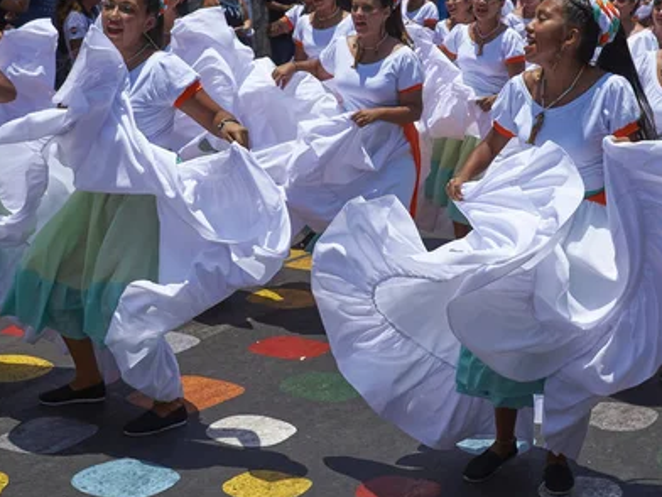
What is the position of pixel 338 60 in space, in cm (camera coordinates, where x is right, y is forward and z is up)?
(4, 732, 103)

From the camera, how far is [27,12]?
1164cm

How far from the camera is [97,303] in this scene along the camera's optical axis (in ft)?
17.3

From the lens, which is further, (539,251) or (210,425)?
(210,425)

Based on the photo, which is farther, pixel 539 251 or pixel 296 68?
pixel 296 68

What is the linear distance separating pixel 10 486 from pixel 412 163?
3.16 metres

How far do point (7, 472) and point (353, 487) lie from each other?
50.4 inches

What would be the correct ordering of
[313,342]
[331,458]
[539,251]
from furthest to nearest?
[313,342] → [331,458] → [539,251]

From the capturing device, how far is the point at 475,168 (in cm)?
519

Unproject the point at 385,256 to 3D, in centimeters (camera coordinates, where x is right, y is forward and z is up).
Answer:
(19, 468, -3)

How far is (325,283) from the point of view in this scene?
484cm

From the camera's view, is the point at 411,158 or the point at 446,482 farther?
the point at 411,158

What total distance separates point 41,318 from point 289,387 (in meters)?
1.26

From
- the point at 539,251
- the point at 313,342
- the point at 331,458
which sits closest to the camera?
the point at 539,251

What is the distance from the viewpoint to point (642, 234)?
455cm

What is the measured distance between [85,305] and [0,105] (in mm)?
1601

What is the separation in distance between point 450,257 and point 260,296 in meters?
3.49

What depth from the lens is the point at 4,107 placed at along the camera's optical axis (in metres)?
6.52

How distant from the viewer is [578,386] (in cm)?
455

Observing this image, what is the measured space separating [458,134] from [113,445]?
4.00 m

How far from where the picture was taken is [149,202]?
533 centimetres

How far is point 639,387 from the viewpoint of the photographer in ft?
20.3

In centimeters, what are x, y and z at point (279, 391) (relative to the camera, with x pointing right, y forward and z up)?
(-23, 605, -64)
